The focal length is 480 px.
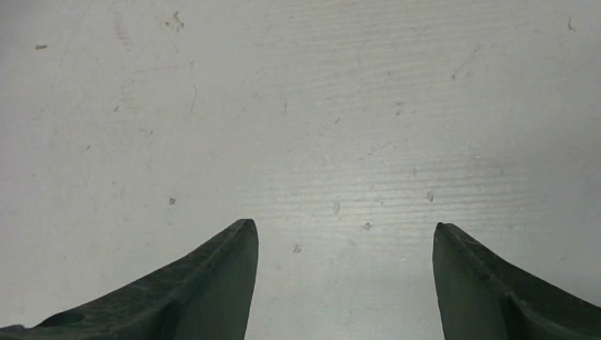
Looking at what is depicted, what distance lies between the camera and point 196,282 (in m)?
0.096

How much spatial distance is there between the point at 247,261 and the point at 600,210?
17.9cm

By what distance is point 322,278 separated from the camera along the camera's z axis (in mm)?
268

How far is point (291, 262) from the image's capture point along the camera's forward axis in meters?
0.278

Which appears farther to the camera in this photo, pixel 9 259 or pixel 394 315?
pixel 9 259

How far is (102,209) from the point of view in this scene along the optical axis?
0.342m

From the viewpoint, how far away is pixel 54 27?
0.398 m

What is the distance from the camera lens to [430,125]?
26.0 cm

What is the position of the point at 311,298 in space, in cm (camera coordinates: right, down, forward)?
(0.7, 7.1, 26.9)

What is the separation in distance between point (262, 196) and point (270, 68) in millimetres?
82

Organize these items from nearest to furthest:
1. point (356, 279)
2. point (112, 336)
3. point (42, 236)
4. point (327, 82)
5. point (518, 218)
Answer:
point (112, 336) → point (518, 218) → point (356, 279) → point (327, 82) → point (42, 236)

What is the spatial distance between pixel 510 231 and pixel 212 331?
18.0cm

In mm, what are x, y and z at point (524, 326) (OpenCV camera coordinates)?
(34, 23, 69)

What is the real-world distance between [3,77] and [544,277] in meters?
0.421

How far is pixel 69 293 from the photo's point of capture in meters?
0.339

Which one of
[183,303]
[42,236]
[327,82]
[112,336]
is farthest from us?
[42,236]

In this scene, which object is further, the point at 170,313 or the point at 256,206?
the point at 256,206

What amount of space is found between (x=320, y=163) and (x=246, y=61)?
0.089m

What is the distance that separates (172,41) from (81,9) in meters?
0.097

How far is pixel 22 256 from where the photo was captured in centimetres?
36.3

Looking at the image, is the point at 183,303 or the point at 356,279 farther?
the point at 356,279

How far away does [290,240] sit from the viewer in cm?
28.1

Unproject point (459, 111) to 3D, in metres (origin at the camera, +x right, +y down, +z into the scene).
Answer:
(0.087, -0.032, 0.255)
